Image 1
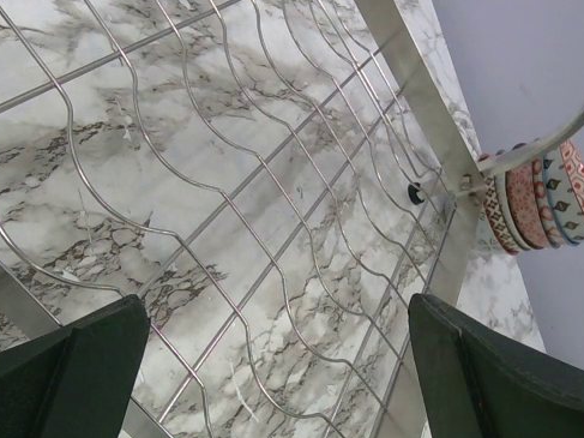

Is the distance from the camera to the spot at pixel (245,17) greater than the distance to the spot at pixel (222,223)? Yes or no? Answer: Yes.
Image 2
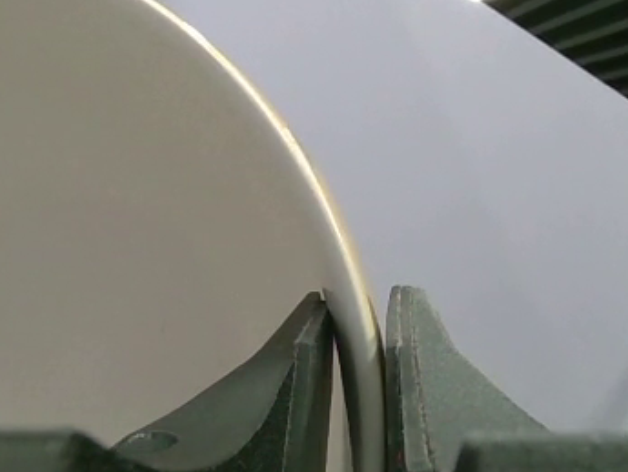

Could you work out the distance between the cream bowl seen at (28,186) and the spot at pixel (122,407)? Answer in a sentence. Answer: The spot at pixel (122,407) lies at a distance from the cream bowl seen at (28,186) of about 6 centimeters.
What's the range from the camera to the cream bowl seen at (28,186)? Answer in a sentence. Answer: In this image, the depth of the cream bowl seen at (28,186) is roughly 18 centimeters.
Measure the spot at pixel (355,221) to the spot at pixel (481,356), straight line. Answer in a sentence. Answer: Measured point to point, the spot at pixel (355,221) and the spot at pixel (481,356) are 22 centimeters apart.
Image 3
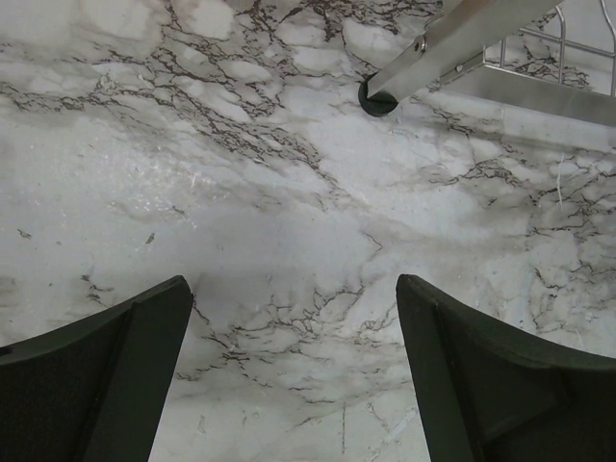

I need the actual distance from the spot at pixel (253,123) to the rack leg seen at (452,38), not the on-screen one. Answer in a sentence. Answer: The real-world distance between the spot at pixel (253,123) and the rack leg seen at (452,38) is approximately 10 centimeters.
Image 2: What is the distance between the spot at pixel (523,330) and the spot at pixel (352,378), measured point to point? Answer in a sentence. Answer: In the real scene, the spot at pixel (523,330) and the spot at pixel (352,378) are separated by 75 centimeters, point to point.
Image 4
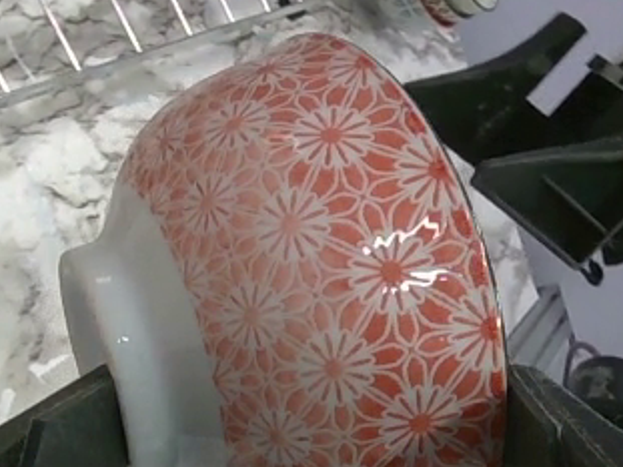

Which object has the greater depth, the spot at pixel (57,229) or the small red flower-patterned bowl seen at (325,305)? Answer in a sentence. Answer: Measured from the camera, the farther of the spot at pixel (57,229) and the small red flower-patterned bowl seen at (325,305) is the spot at pixel (57,229).
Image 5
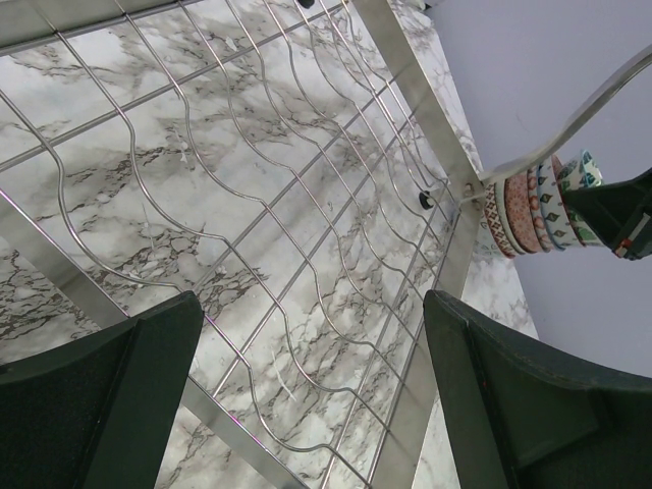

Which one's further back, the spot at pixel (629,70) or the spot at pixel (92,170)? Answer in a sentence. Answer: Of the spot at pixel (629,70) and the spot at pixel (92,170), the camera is farther from the spot at pixel (629,70).
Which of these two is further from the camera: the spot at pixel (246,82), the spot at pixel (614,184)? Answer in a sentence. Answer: Between the spot at pixel (246,82) and the spot at pixel (614,184), the one lying at greater depth is the spot at pixel (614,184).
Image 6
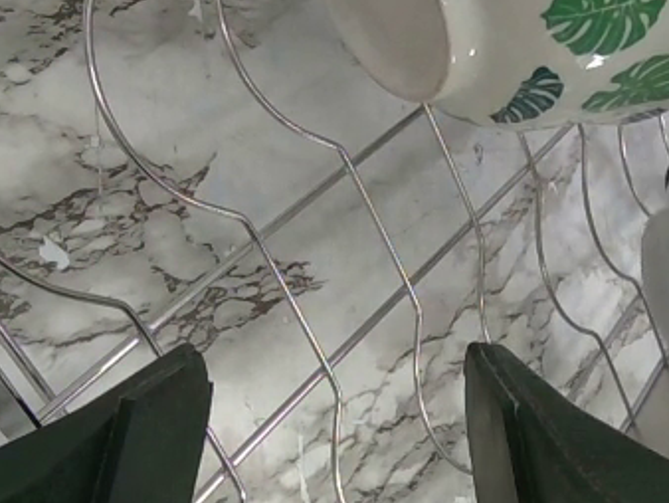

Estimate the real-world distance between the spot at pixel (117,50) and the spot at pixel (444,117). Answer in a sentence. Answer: The estimated distance from the spot at pixel (444,117) to the spot at pixel (117,50) is 14 centimeters.
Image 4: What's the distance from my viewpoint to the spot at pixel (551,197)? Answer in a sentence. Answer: The scene depth at the spot at pixel (551,197) is 37 centimeters.
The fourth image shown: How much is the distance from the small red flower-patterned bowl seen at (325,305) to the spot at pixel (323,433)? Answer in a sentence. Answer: The vector from the small red flower-patterned bowl seen at (325,305) to the spot at pixel (323,433) has a length of 2 centimeters.
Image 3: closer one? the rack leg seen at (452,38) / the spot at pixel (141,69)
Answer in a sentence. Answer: Of the rack leg seen at (452,38) and the spot at pixel (141,69), the shallower in depth is the rack leg seen at (452,38).
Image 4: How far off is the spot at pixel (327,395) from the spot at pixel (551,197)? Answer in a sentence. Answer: Going straight from the spot at pixel (551,197) to the spot at pixel (327,395) covers 27 centimeters.
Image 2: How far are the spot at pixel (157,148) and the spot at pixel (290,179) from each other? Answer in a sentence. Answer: Between the spot at pixel (157,148) and the spot at pixel (290,179), the distance is 4 centimeters.
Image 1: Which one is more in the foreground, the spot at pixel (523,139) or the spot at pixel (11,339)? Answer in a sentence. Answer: Depth-wise, of the spot at pixel (523,139) and the spot at pixel (11,339), the nearer is the spot at pixel (11,339).
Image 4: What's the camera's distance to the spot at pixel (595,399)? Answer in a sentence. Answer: The spot at pixel (595,399) appears at a camera distance of 56 centimeters.
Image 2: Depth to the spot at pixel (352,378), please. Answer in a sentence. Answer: The camera sees the spot at pixel (352,378) at a depth of 13 centimeters.
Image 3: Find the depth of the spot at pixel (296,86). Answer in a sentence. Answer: The camera sees the spot at pixel (296,86) at a depth of 21 centimeters.
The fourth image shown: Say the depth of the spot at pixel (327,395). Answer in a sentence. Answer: Looking through the camera, the spot at pixel (327,395) is about 12 centimeters away.
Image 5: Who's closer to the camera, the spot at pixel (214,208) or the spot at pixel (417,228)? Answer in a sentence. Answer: Comparing how far the spot at pixel (214,208) and the spot at pixel (417,228) are from the camera, the nearer is the spot at pixel (214,208).
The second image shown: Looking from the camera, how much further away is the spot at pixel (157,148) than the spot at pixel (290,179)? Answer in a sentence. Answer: The camera's distance to the spot at pixel (157,148) is greater than its distance to the spot at pixel (290,179) by 2 centimeters.
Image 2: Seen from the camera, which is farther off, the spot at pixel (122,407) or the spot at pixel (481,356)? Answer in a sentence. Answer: Checking the spot at pixel (122,407) against the spot at pixel (481,356), the farther from the camera turns out to be the spot at pixel (481,356).
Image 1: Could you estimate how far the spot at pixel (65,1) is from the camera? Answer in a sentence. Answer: The spot at pixel (65,1) has a depth from the camera of 25 centimeters.
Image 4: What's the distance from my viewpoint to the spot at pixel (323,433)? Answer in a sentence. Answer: Looking through the camera, the spot at pixel (323,433) is about 12 centimeters away.
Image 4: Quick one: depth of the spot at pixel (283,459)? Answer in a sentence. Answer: From where the picture was taken, the spot at pixel (283,459) is about 13 centimeters away.
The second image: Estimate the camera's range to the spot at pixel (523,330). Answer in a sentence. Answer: The scene depth at the spot at pixel (523,330) is 83 centimeters.
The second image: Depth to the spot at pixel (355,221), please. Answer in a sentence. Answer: From the lens, the spot at pixel (355,221) is about 79 centimeters away.
